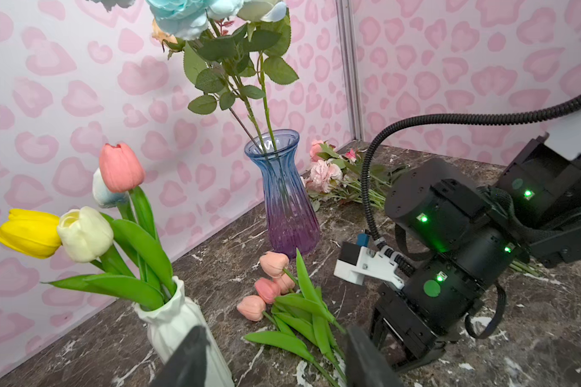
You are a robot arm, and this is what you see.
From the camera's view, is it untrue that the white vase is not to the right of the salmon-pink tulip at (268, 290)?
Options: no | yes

no

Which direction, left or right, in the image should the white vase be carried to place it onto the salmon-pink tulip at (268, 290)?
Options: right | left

right

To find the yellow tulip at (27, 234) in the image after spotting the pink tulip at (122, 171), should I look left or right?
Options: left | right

left

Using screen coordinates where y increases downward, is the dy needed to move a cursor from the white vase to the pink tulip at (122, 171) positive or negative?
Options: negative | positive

negative

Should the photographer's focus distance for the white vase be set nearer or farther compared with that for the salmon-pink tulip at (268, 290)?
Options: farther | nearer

nearer

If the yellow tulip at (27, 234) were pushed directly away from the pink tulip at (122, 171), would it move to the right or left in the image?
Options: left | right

left

